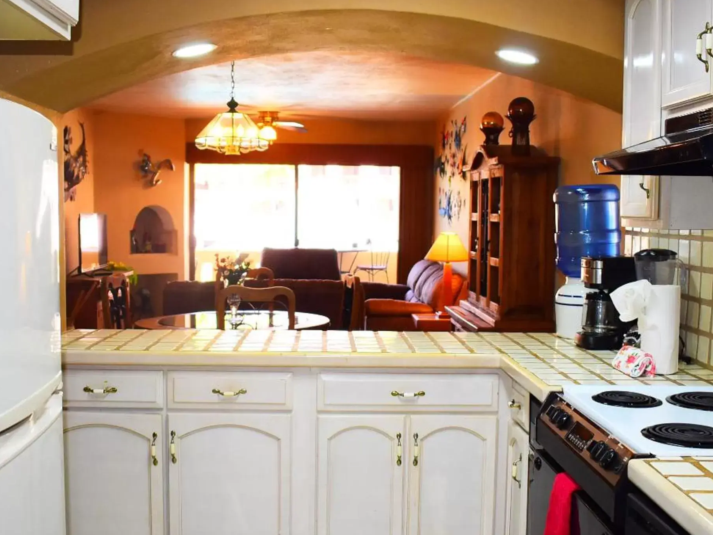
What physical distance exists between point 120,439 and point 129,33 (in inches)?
57.6

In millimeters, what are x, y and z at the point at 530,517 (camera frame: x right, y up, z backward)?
(533, -766, -2472)

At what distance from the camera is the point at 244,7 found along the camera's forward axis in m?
2.94

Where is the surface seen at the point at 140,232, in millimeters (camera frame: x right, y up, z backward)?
(-2564, 410, -9544)

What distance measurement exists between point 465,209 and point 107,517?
5.04m

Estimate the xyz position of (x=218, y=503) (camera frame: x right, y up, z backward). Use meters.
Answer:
(-0.49, -0.84, -2.85)

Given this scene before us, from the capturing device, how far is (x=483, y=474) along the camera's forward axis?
2.88 meters

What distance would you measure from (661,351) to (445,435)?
79 centimetres

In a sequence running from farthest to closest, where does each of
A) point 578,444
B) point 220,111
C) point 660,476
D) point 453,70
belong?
point 220,111, point 453,70, point 578,444, point 660,476

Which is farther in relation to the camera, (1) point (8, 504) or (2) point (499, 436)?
(2) point (499, 436)

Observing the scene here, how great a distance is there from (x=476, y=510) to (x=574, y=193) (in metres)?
1.45

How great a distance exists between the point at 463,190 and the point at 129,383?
16.9 ft

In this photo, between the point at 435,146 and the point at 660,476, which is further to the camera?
the point at 435,146

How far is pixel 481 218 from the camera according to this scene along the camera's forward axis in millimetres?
5375

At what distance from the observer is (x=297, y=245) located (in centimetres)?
1043

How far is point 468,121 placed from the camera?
296 inches

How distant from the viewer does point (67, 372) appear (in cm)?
280

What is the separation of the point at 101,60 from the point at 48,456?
1.69m

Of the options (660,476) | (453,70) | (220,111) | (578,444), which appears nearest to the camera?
(660,476)

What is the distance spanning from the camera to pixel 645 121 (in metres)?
2.61

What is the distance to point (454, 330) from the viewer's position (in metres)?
5.96

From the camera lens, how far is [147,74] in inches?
134

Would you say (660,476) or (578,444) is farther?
(578,444)
